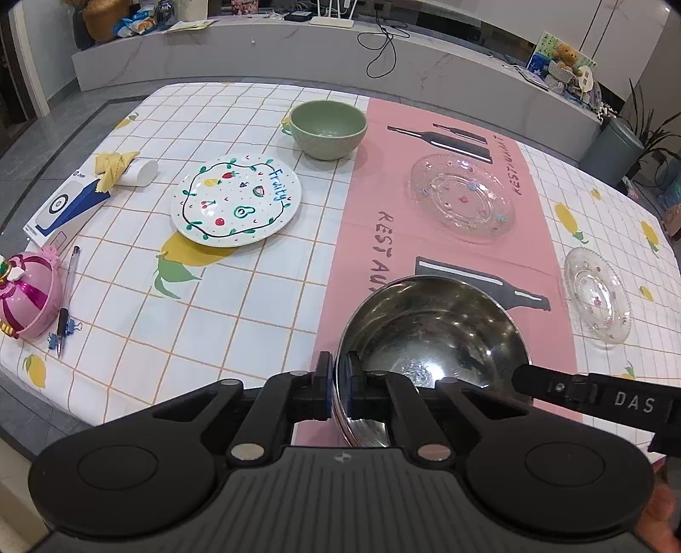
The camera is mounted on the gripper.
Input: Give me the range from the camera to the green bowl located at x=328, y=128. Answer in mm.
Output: 389
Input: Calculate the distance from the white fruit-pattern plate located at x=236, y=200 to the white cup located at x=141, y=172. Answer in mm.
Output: 137
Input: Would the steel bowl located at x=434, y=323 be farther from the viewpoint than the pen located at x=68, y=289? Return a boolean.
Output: False
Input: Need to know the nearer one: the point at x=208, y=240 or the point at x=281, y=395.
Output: point at x=281, y=395
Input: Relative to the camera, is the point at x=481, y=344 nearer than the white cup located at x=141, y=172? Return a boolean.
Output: True
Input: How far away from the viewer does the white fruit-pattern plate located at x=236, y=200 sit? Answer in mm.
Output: 324
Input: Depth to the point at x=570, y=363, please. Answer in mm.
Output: 280
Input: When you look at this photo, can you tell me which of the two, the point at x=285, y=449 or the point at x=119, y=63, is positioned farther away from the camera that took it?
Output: point at x=119, y=63
